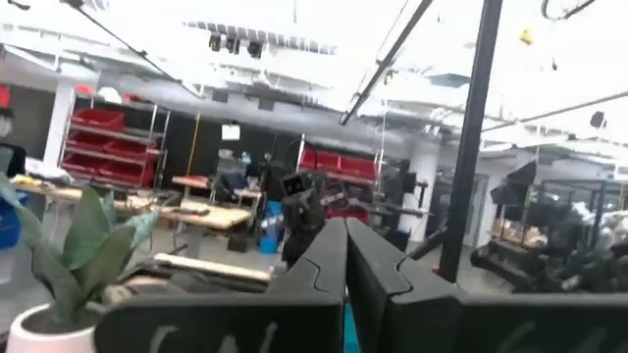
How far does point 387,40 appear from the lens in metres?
2.81

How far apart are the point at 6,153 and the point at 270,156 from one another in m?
3.30

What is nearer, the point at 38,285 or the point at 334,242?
the point at 334,242

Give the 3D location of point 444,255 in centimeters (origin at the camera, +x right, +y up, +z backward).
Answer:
(31.9, -19.0, -78.8)

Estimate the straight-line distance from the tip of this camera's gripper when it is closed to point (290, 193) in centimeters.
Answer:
56.5

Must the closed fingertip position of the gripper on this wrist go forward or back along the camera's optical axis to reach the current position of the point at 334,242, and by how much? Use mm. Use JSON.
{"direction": "back", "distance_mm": 25}

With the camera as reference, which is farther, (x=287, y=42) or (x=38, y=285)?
(x=287, y=42)

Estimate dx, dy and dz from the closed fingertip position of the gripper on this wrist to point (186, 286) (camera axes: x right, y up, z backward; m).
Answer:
(-0.239, -0.171, -0.448)

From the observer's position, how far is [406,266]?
0.231ft

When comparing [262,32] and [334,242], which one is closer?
[334,242]

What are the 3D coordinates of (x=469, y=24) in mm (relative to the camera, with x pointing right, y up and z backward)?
(1673, 1701, -3445)

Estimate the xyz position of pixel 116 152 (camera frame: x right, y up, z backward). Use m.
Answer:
(-2.976, 0.399, -4.682)

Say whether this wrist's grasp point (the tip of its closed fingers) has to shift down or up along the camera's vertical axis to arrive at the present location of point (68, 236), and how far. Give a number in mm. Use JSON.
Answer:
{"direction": "down", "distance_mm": 49}

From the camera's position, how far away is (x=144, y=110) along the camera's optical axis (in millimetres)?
4896

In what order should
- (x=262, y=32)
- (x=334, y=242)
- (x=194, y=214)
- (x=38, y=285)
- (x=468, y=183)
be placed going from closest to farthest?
(x=334, y=242) < (x=468, y=183) < (x=194, y=214) < (x=38, y=285) < (x=262, y=32)

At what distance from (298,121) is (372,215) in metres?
2.00

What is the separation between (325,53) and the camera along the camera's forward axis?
4.14 meters

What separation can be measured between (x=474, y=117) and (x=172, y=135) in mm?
5031

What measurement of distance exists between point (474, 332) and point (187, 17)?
4709 millimetres

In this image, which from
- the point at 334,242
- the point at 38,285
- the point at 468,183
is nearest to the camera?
the point at 334,242

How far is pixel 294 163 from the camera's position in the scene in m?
5.11

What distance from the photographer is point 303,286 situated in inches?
2.43

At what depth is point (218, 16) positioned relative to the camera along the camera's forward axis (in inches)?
152.84

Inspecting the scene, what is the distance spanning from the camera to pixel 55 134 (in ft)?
15.47

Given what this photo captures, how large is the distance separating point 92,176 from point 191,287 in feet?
16.61

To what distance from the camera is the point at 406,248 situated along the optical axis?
4632mm

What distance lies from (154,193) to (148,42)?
310.0 centimetres
